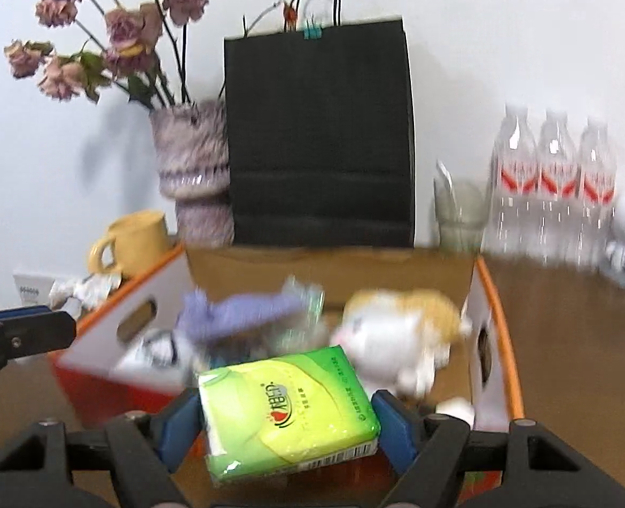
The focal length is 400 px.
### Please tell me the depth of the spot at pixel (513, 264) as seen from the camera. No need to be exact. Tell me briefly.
The spot at pixel (513, 264) sits about 53 centimeters away.

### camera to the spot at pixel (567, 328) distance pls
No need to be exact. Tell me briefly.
About 37 centimeters from the camera.

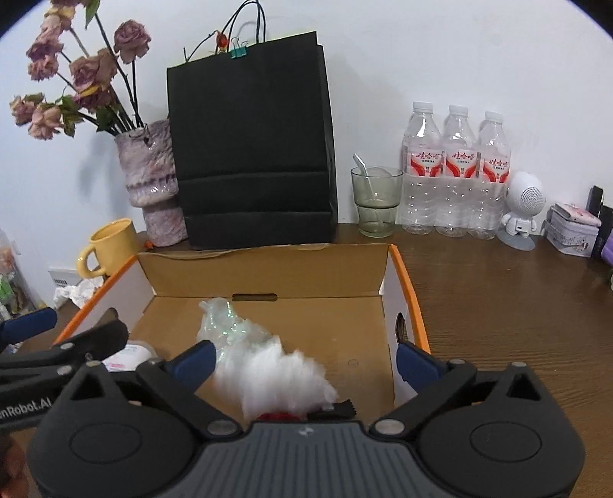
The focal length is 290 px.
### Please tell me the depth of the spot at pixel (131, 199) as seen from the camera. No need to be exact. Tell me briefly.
The spot at pixel (131, 199) sits about 45 centimeters away.

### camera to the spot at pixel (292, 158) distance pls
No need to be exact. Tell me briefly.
About 38 centimeters from the camera.

